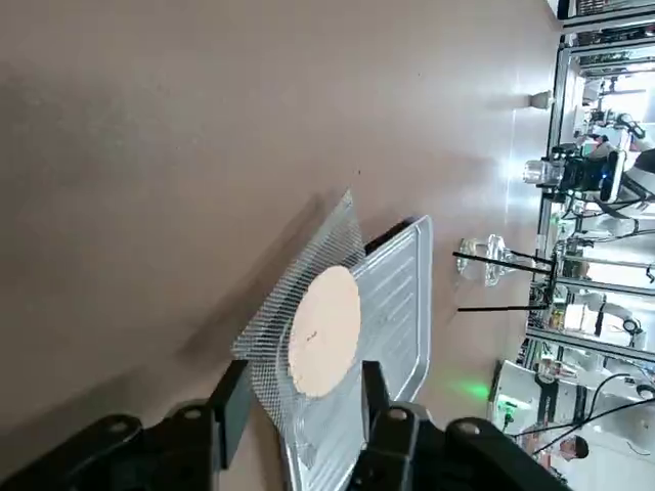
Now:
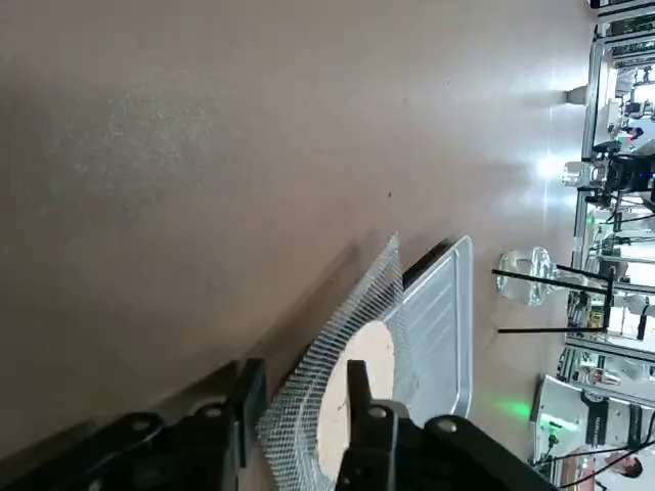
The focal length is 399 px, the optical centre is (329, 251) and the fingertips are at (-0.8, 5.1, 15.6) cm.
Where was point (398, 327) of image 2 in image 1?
[363, 286]
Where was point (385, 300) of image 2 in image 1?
[345, 247]
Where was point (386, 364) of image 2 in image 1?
[351, 307]
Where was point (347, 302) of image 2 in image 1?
[308, 246]
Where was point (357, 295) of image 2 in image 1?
[318, 240]
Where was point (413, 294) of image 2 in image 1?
[377, 259]
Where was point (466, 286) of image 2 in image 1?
[426, 261]
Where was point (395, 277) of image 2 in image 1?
[354, 228]
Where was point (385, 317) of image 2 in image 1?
[348, 267]
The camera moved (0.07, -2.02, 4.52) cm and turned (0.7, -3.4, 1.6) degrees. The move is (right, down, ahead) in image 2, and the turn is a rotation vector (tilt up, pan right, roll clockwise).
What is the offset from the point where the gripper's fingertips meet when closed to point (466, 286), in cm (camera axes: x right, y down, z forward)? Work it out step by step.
Same point in image 1: (426, 261)
Lens distortion: small
Without the rotation = (426, 261) rotated by (-0.7, 3.4, -1.6) degrees = (452, 263)
Shift in y = 263 - 286 = -23 px
Pixels from centre = 263 - 251 = 12 px
Depth = (focal length × move down - pixels from centre × move ahead) / shift = (399 × (-2.02) - 12 × 4.52) / (-23) = (-805.98 - 54.24) / (-23) = -860.22 / (-23) = 37.4 cm
Right of the camera = (x - centre x) × depth / focal length = (466 - 329) × 37.4 / 399 = 12.8 cm
Down from the camera = (y - centre y) × depth / focal length = (286 - 251) × 37.4 / 399 = 3.3 cm
From the fingertips = (right, down, depth) - fingertips = (12.8, 3.3, 37.4) - (-0.8, 5.1, 15.6) = (13.6, -1.8, 21.8) cm
Between the fingers? no
